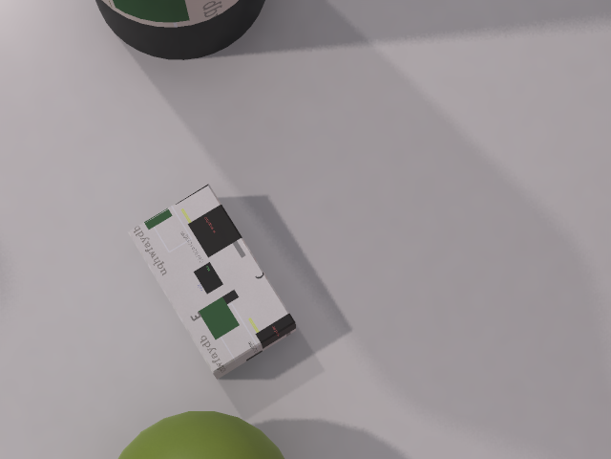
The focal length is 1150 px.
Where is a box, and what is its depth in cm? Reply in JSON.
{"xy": [213, 281], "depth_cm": 51.6}
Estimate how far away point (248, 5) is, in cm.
54.8
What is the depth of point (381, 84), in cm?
56.5
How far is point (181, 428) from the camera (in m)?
0.465
